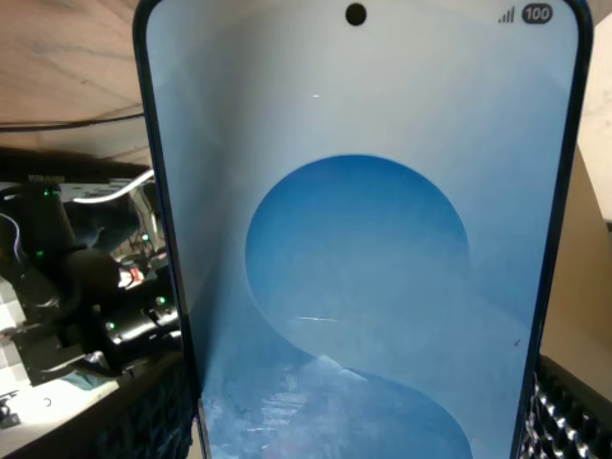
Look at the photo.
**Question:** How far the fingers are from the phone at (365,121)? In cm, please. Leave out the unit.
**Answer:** 6

